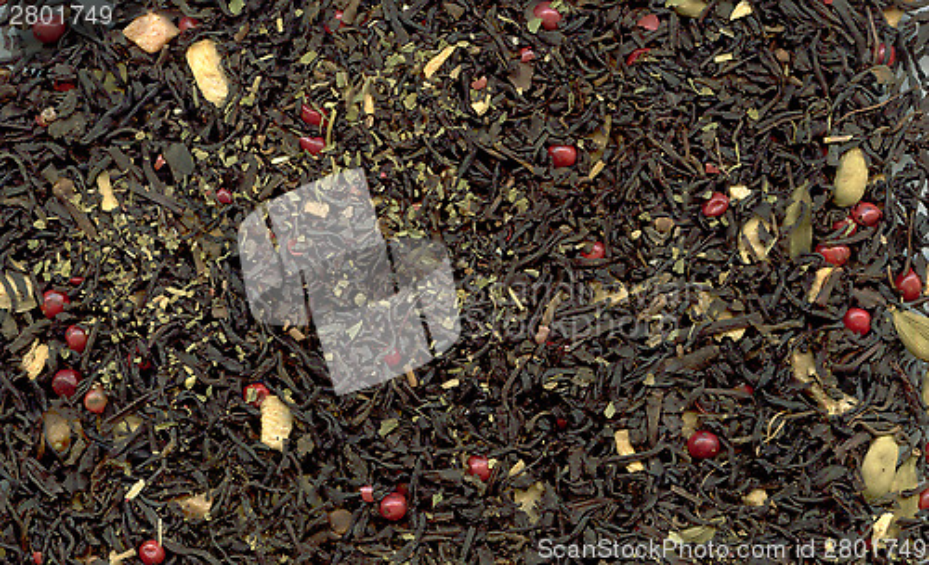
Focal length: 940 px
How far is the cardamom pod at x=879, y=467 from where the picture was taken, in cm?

Its depth is about 16.6 centimeters.

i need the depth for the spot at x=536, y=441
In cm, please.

The camera is 16.6 centimeters from the spot at x=536, y=441.

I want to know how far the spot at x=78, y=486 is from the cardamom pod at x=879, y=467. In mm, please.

It comes to 142 millimeters.

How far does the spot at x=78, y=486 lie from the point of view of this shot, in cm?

Approximately 16.7 centimeters.

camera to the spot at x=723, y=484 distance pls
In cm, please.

I'd say 16.6 centimeters.

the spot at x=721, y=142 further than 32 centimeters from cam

no

